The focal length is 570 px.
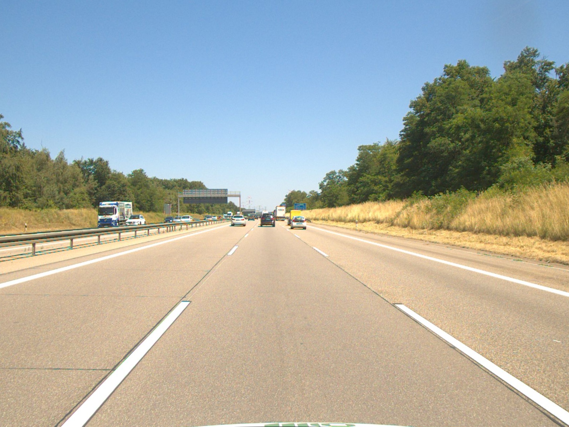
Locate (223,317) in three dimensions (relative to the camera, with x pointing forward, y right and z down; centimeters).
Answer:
(855, -91, 148)

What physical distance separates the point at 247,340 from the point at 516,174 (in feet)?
177

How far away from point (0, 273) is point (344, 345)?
1071 cm

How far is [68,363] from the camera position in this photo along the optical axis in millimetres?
5783

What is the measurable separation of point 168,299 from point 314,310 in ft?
8.83

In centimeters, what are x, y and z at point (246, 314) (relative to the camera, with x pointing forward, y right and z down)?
(878, -59, 147)

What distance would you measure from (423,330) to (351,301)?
98.9 inches

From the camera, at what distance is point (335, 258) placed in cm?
2069

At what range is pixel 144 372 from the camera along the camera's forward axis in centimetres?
558

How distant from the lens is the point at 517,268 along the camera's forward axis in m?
17.7

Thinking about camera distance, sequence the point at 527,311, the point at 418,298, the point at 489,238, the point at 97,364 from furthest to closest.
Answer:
1. the point at 489,238
2. the point at 418,298
3. the point at 527,311
4. the point at 97,364

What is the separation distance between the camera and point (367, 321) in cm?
842

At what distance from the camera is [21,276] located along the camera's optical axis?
13.6 meters

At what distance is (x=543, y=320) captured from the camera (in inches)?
344

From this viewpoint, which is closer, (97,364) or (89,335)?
(97,364)

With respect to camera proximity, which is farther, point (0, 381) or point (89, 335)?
point (89, 335)

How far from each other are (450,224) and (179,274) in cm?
2762

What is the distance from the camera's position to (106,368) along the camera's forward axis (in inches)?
219

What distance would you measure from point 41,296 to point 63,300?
667 millimetres

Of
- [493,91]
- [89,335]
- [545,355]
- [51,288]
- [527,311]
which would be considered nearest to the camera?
[545,355]

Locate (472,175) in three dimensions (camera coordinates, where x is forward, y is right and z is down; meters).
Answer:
(69.17, 22.59, -4.34)

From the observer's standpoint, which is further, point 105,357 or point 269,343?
point 269,343

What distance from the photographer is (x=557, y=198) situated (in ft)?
89.1
